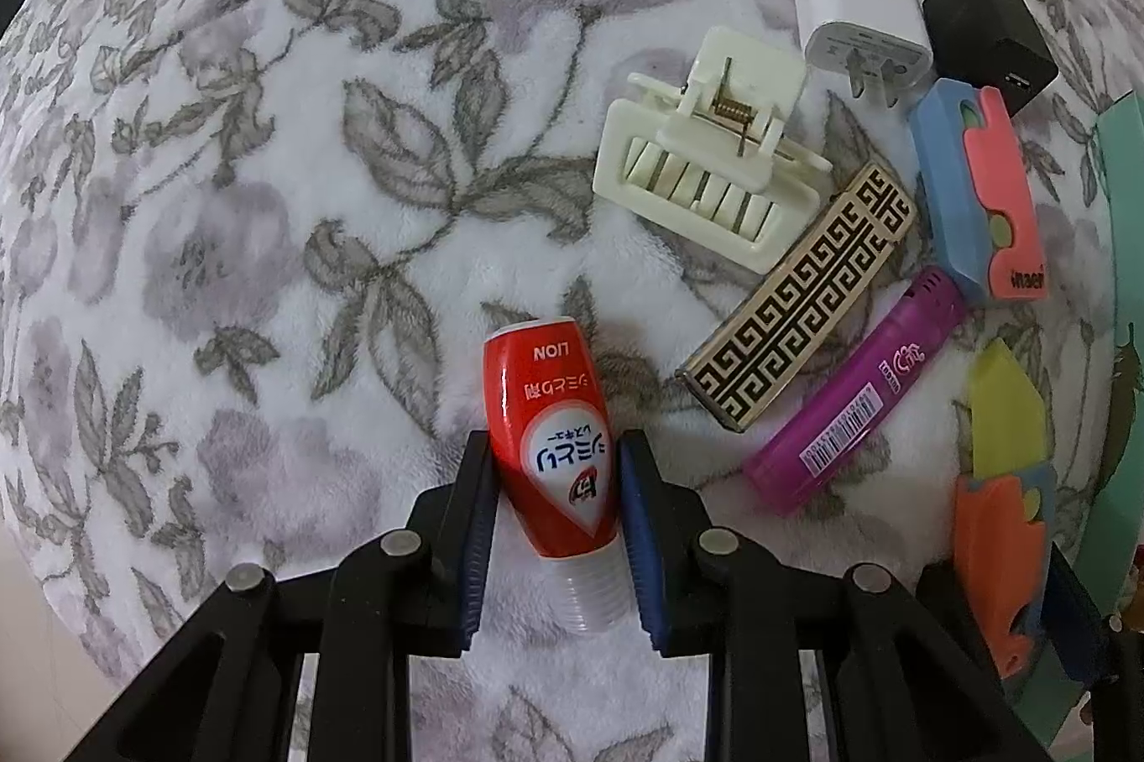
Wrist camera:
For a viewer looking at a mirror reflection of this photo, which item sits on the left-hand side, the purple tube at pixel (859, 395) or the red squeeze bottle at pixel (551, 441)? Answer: the purple tube
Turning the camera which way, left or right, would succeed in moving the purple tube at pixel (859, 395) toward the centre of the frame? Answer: right
